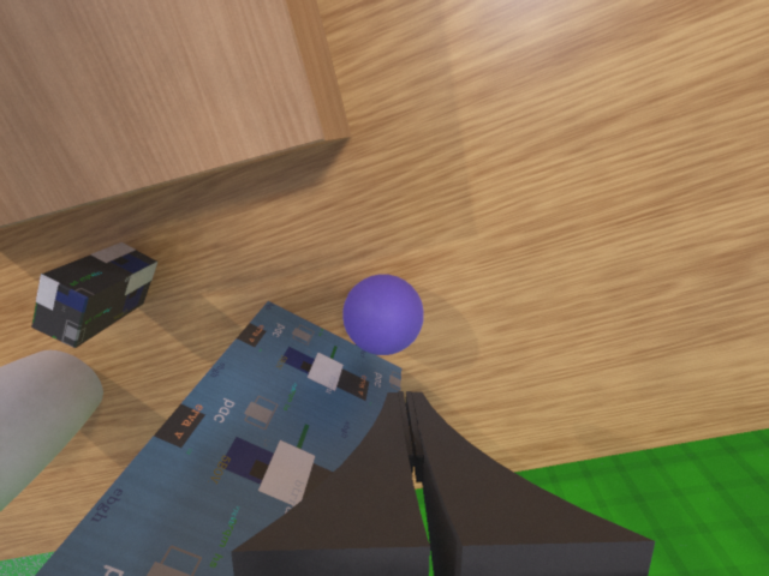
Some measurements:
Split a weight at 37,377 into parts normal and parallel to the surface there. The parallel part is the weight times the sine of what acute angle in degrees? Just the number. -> 82
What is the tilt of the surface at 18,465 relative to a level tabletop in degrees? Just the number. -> 88
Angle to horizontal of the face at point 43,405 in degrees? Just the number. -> 84
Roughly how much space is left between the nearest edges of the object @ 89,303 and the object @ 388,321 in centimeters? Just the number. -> 11.5
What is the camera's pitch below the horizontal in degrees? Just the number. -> 66
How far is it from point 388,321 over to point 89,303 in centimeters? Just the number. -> 14.1
